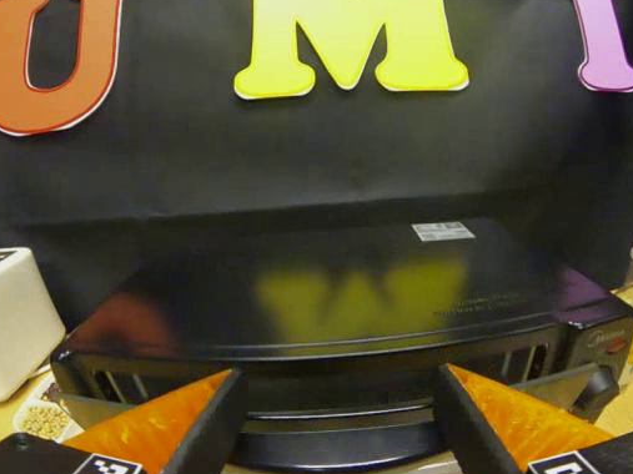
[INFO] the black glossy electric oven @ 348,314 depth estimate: 20.2 centimetres
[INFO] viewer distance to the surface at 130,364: 17.2 centimetres
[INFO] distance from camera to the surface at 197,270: 28.1 centimetres
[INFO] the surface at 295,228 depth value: 55.3 centimetres
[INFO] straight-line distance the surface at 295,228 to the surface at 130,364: 39.5 centimetres
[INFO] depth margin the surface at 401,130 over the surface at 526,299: 34.6 centimetres
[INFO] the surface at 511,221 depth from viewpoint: 58.1 centimetres
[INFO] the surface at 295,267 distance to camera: 27.3 centimetres
